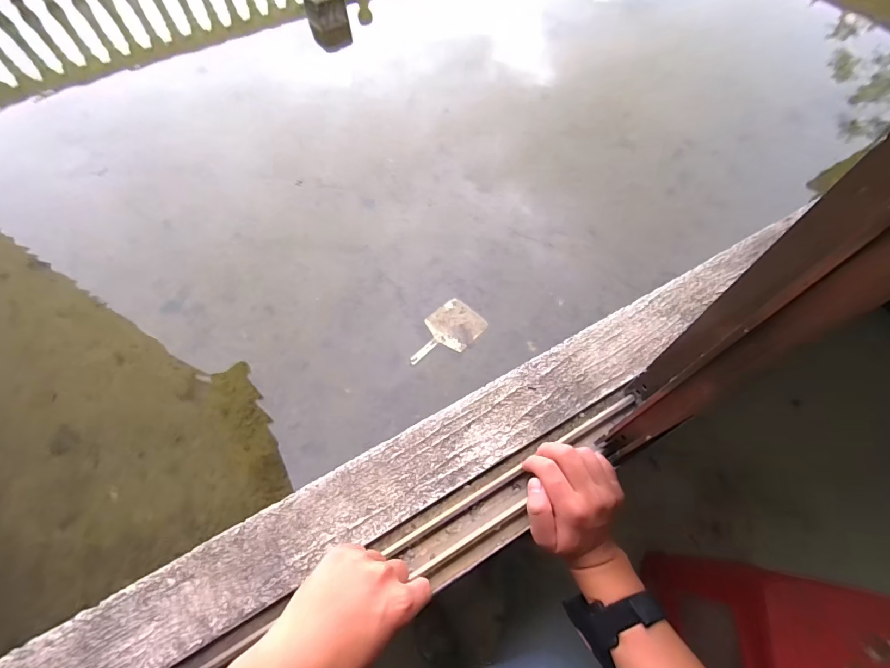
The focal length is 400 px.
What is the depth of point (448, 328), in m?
1.657
